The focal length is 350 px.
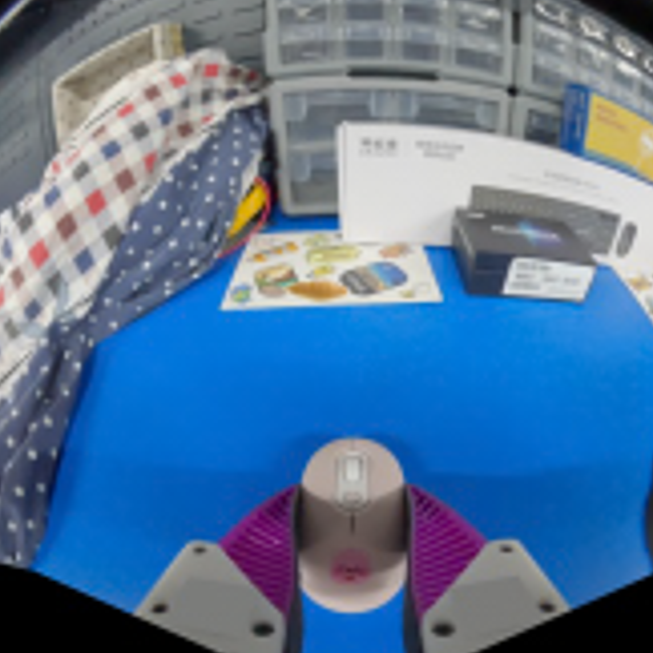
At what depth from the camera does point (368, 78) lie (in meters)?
0.33

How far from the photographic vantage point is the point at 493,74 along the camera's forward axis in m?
0.30

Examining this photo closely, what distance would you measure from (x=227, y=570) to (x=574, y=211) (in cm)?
46.6

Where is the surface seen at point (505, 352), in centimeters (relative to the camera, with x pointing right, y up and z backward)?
(15.1, -2.0, -27.1)

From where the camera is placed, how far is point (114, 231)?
28.8cm

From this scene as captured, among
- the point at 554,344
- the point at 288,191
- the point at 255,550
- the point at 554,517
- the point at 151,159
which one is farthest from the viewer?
the point at 288,191

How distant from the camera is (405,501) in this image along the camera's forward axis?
0.429 ft

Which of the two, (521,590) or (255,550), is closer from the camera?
(521,590)

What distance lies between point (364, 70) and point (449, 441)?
39.1cm

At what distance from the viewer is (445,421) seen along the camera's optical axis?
0.23 meters

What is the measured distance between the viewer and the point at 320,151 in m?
0.40

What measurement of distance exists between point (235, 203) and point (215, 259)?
68mm

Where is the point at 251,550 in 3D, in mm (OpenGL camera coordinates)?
(-25, -72, -96)

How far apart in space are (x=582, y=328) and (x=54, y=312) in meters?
0.52

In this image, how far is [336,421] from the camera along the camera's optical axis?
236mm

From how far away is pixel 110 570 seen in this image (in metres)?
0.15

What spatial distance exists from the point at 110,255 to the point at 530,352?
0.40m

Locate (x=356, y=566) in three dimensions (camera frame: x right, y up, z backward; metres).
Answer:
(0.011, -0.097, -0.119)

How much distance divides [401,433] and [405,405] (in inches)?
0.94

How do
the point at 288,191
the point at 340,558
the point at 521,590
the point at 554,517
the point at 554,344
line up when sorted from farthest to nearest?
the point at 288,191 > the point at 554,344 > the point at 554,517 > the point at 340,558 > the point at 521,590

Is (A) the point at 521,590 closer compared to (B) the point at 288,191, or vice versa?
(A) the point at 521,590

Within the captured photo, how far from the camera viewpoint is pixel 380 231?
1.286ft
